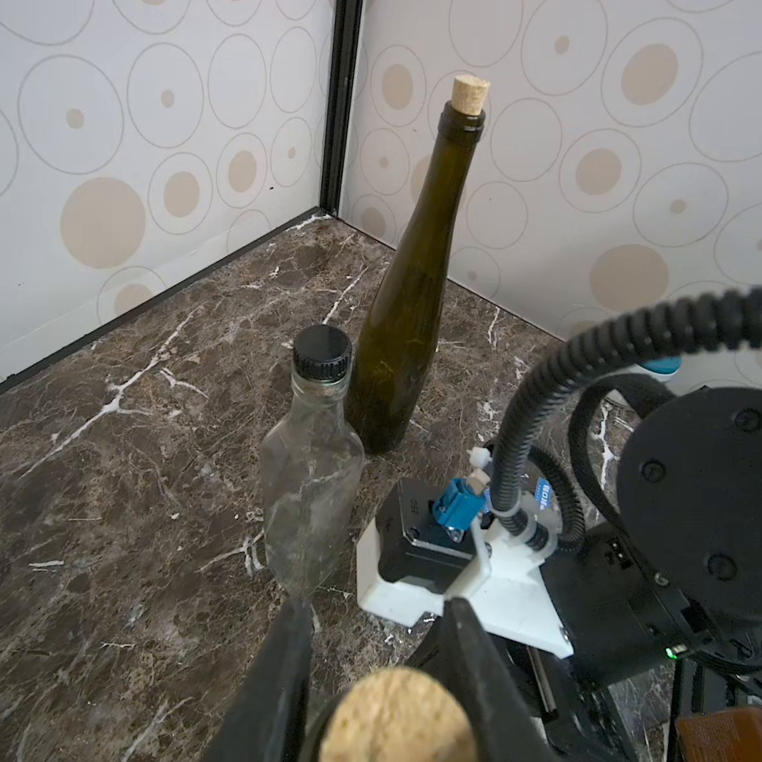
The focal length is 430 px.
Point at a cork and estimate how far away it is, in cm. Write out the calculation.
Position in the image: (395, 715)
Opposite edges: (333, 714), (466, 714)
Apparent size = 466 − 333 = 133 px
Real size ≈ 2.1 cm
Distance from the camera = focal length × real size ÷ apparent size = 430 × 2.1 ÷ 133 = 6.8 cm
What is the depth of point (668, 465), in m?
0.127
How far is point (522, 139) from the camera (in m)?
0.629
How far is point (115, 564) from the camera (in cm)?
37.5
